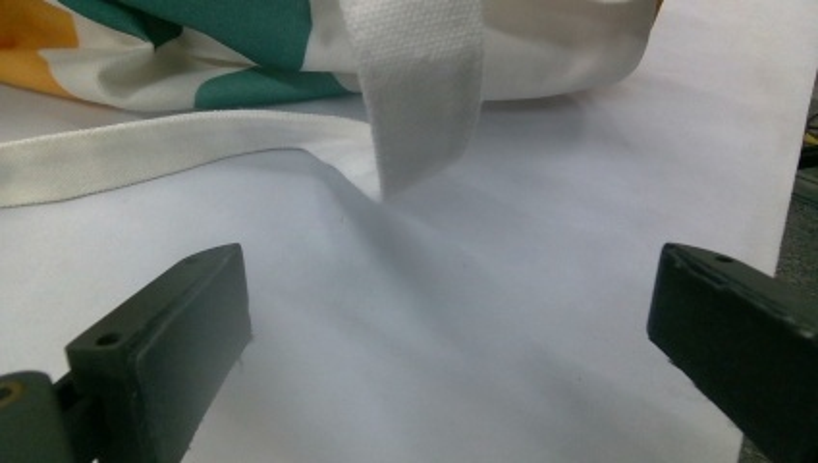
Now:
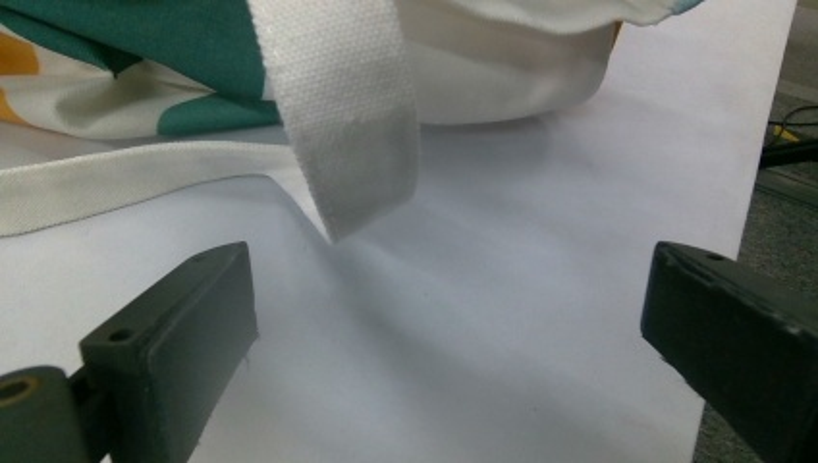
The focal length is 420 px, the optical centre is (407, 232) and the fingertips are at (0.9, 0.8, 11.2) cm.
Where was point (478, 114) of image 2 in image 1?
[517, 88]
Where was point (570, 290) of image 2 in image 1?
[606, 267]
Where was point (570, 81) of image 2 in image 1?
[608, 58]
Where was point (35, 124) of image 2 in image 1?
[77, 95]
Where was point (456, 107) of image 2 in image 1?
[496, 80]
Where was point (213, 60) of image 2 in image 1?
[256, 28]
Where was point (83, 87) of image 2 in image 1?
[125, 58]
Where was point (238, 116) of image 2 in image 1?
[274, 91]
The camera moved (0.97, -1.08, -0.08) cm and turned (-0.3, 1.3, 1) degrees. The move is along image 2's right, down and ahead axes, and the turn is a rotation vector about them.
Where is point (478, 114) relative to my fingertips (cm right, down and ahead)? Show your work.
In image 1: (517, 88)
Lens distortion: small
Without the rotation = (517, 88) rotated by (0.3, -1.3, -1) degrees = (505, 85)
Disparity in y = 85 - 114 = -29 px
Pixels from centre = 85 - 232 = -147 px
Depth = (focal length * move down - pixels from centre * move ahead) / disparity = (420 * (-1.08) - (-147) * (-0.08)) / (-29) = (-453.6 - 11.76) / (-29) = -465.36 / (-29) = 16.0 cm
Right of the camera = (x - centre x) * depth / focal length = (478 - 407) * 16.0 / 420 = 2.7 cm
Down from the camera = (y - centre y) * depth / focal length = (114 - 232) * 16.0 / 420 = -4.5 cm
From the fingertips = (right, down, depth) - fingertips = (2.7, -4.5, 16.0) - (0.9, 0.8, 11.2) = (1.8, -5.3, 4.8) cm
Between the fingers? no
